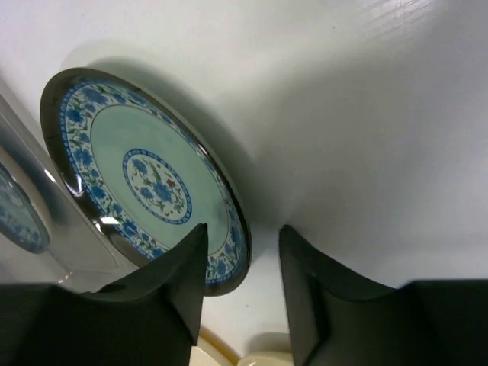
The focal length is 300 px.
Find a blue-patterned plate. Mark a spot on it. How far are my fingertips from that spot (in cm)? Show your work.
Where the fingertips would meet: pixel (243, 230), depth ≈ 14.9 cm
Blue-patterned plate: pixel (142, 177), depth ≈ 18.2 cm
Forward = object depth - fingertip depth = 18.2 - 14.9 = 3.3 cm
Right of the fingertips ≈ -6.2 cm
Down from the fingertips ≈ -2.7 cm
Straight-line distance = √(forward² + right² + down²) = √(3.3² + (-6.2)² + (-2.7)²) = 7.5 cm
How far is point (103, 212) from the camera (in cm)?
22.2
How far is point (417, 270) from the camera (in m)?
0.119
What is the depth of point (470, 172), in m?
0.089
